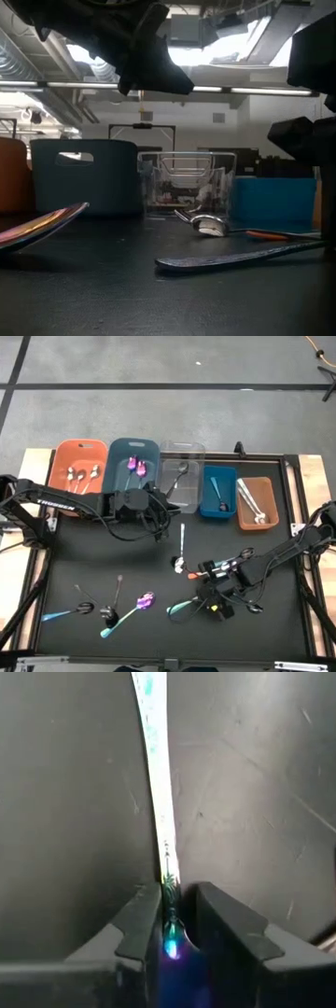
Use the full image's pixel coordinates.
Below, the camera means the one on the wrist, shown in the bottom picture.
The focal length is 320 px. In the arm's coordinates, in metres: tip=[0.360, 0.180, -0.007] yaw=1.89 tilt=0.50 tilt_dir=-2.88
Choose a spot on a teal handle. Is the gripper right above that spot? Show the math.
Teal handle: at (155, 781)
Going straight down, the gripper lands at: (174, 903)
Error right in the image ≈ -0.007 m
Error up in the image ≈ 0.040 m
Image right, in the arm's axes = (cos(yaw), sin(yaw)) = (cos(1.89), sin(1.89)) = (-0.314, 0.949)
Image up, in the arm's axes = (-sin(yaw), cos(yaw)) = (-0.949, -0.314)
Move = error right × image right + error up × image up = -0.007 × (-0.314, 0.949) + 0.040 × (-0.949, -0.314) = (-0.036, -0.019) m
Target = tip + move = (0.360, 0.180) + (-0.036, -0.019) = (0.324, 0.161) m
Distance to move = √((-0.036)² + (-0.019)²) = 0.041 m
Lined up (within 0.02 m)? 0.041 ≥ 0.02, so no
